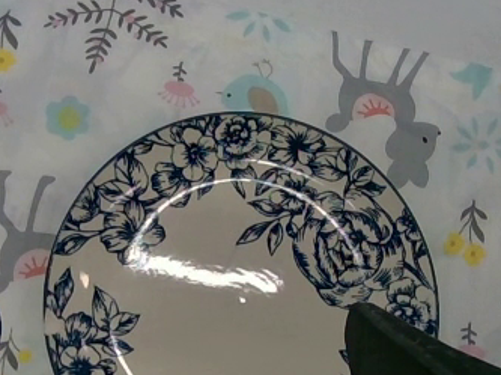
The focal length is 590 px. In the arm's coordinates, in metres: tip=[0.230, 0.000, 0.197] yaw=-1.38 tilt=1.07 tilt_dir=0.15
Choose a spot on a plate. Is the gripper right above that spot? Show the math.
Plate: at (215, 252)
Spot straight below the gripper: (159, 336)
Gap right in the picture ~ 0.031 m
Gap up in the picture ~ 0.048 m
Picture right, in the arm's axes = (cos(yaw), sin(yaw)) = (cos(-1.38), sin(-1.38)) = (0.190, -0.982)
Picture up, in the arm's axes = (-sin(yaw), cos(yaw)) = (0.982, 0.190)
Move = gap right * picture right + gap up * picture up = 0.031 * (0.190, -0.982) + 0.048 * (0.982, 0.190) = (0.053, -0.021) m
New position = tip + move = (0.230, 0.000) + (0.053, -0.021) = (0.283, -0.021) m
Length of the move = sqrt(0.053**2 + (-0.021)**2) = 0.057 m
Lined up (within 0.02 m)? 0.057 >= 0.02, so no
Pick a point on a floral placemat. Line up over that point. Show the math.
Floral placemat: at (5, 67)
Spot straight below the gripper: (159, 336)
Gap right in the picture ~ -0.095 m
Gap up in the picture ~ 0.160 m
Picture right, in the arm's axes = (cos(yaw), sin(yaw)) = (cos(-1.38), sin(-1.38)) = (0.190, -0.982)
Picture up, in the arm's axes = (-sin(yaw), cos(yaw)) = (0.982, 0.190)
Move = gap right * picture right + gap up * picture up = -0.095 * (0.190, -0.982) + 0.160 * (0.982, 0.190) = (0.139, 0.124) m
New position = tip + move = (0.230, 0.000) + (0.139, 0.124) = (0.369, 0.124) m
Length of the move = sqrt(0.139**2 + 0.124**2) = 0.186 m
Lined up already (within 0.02 m)? 0.186 >= 0.02, so no
